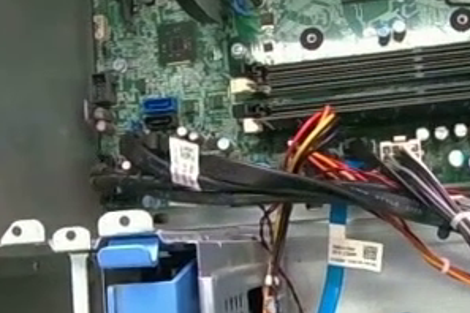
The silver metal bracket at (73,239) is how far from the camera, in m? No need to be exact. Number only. 0.19
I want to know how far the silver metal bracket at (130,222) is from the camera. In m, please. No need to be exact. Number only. 0.19
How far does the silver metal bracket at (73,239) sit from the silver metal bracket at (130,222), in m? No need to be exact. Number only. 0.02
